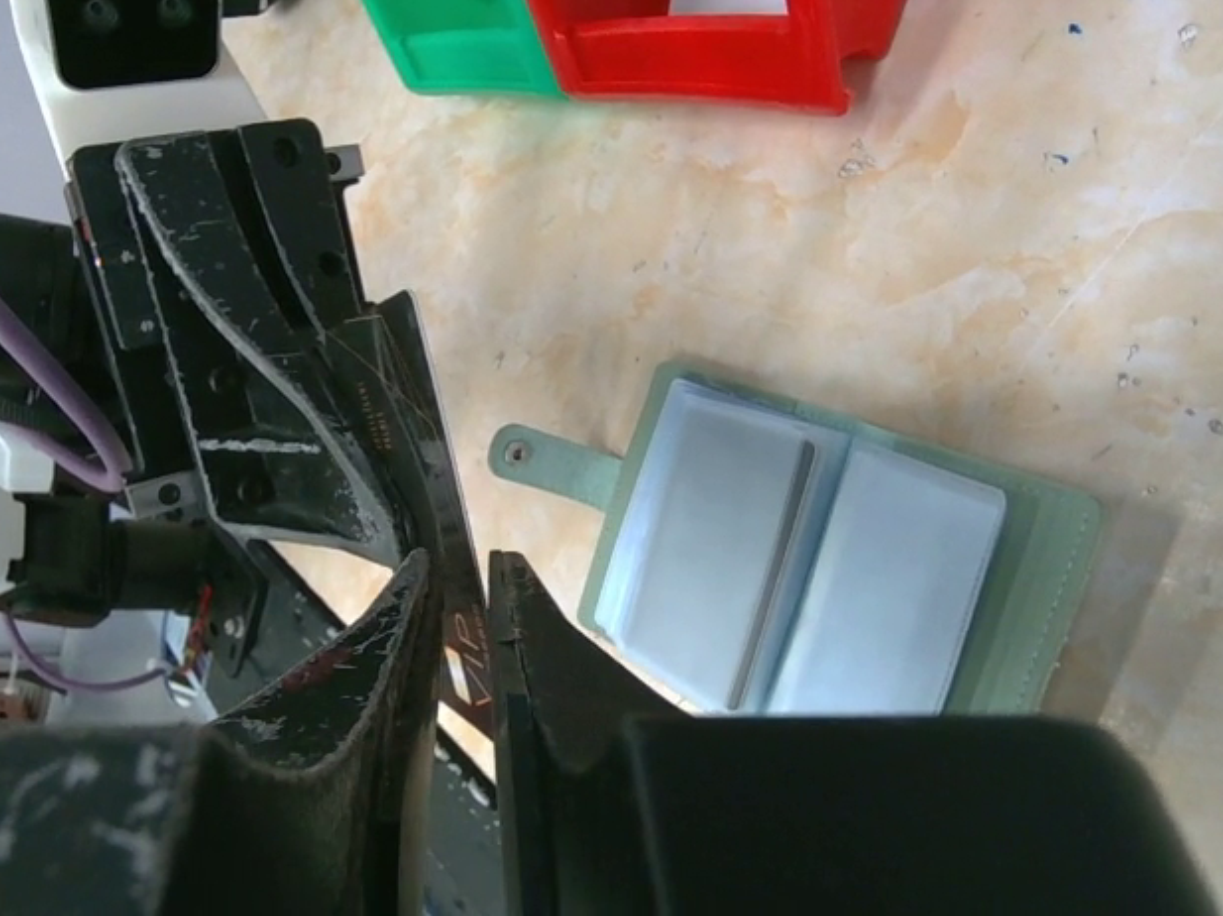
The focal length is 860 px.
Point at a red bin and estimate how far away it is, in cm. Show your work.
Position in the image: (633, 48)
Edge pixels: (544, 39), (890, 39)
Span in the image = 890 - 544 = 346 px
Actual span ≈ 11.6 cm
Depth = focal length × actual span / span in the image = 860 × 11.6 / 346 = 28.8 cm
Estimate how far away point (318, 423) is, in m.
0.186
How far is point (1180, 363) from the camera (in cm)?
19.6
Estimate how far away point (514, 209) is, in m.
0.394
